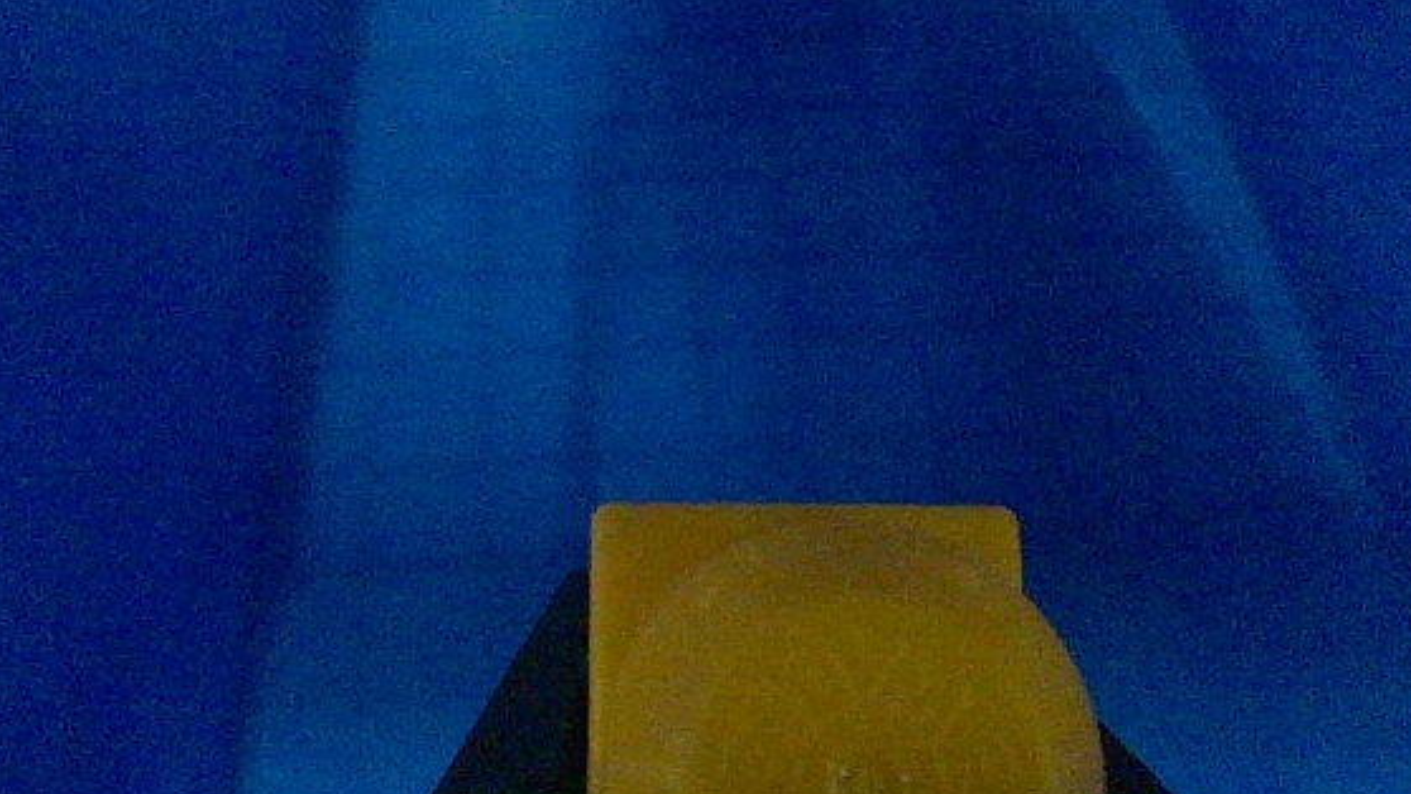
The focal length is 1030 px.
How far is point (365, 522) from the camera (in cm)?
28.3
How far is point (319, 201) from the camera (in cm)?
33.1
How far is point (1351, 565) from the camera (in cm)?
26.9
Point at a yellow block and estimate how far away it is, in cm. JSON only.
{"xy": [850, 777], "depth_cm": 6.3}
